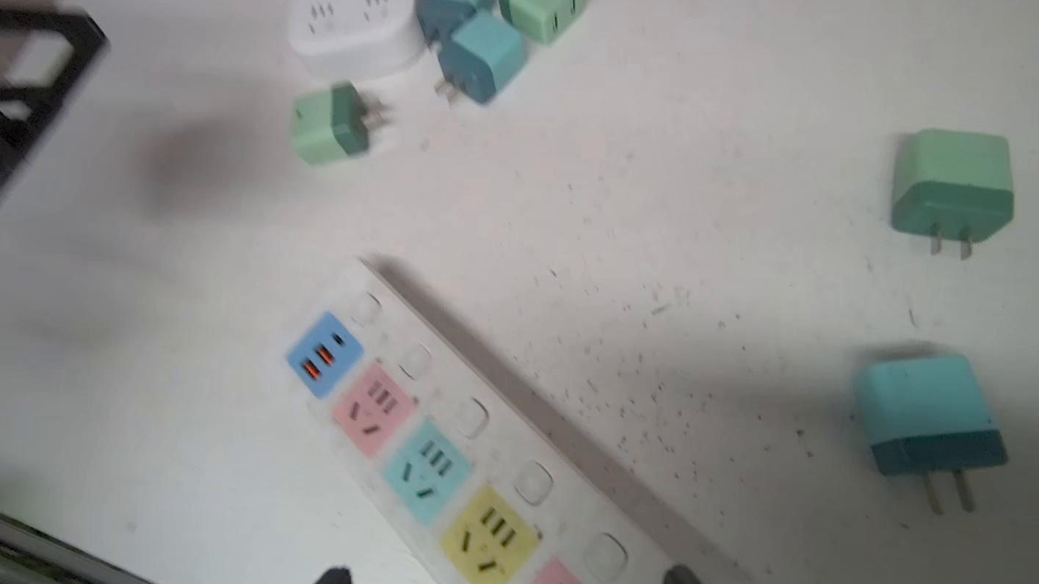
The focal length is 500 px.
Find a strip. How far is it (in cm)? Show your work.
Location: (462, 478)
Edges: (433, 578), (575, 465)
Size in pixels = √((575 - 433)² + (578 - 465)²) = 181 px
Real size ≈ 8.0 cm
Depth = focal length · real size / size in pixels = 500 · 8.0 / 181 = 22.1 cm
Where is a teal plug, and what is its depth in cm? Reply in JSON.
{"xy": [928, 410], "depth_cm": 21.1}
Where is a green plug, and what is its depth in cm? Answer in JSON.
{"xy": [954, 181], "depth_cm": 23.9}
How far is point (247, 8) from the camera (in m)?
0.43
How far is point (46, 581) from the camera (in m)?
0.29
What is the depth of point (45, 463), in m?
0.32
